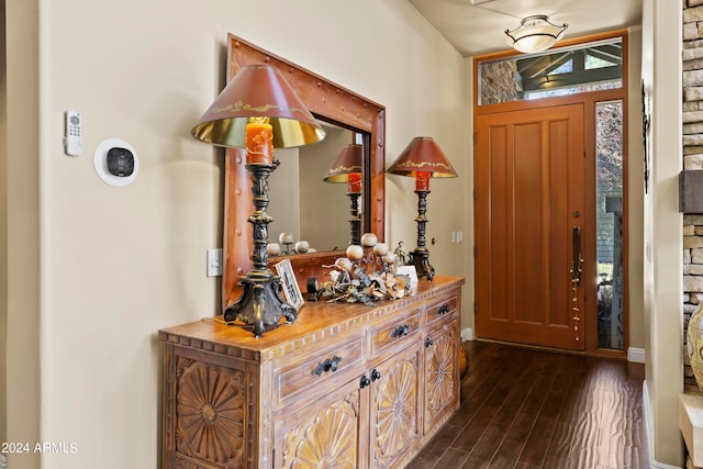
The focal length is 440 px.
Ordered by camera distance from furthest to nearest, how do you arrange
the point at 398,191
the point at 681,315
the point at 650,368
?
the point at 398,191, the point at 650,368, the point at 681,315

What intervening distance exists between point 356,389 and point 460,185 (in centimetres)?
332

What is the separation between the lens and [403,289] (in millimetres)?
2328

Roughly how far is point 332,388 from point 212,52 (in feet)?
4.88

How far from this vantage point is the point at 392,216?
3.39 m

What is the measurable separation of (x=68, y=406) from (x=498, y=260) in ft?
13.8

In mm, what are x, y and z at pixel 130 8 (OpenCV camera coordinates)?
(-790, -807, 1585)

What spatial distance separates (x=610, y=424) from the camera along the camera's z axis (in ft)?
9.30

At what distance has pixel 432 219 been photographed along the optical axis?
13.3ft

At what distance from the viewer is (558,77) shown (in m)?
4.51

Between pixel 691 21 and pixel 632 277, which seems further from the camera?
pixel 632 277

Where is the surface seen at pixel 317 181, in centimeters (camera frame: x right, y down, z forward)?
(-19, -30, 250)

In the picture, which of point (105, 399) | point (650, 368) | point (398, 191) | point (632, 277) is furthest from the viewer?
point (632, 277)

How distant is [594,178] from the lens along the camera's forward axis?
432 cm

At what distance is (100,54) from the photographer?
1.50 meters

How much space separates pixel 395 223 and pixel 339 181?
0.87 metres

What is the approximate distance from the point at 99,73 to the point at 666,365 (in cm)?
281

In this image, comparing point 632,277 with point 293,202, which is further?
point 632,277

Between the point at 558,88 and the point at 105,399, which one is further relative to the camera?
the point at 558,88

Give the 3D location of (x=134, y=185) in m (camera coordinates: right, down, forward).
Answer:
(-0.78, -0.18, 1.60)

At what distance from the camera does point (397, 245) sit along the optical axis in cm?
344

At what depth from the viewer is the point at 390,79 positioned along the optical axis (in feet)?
11.0

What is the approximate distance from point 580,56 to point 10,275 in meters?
4.88
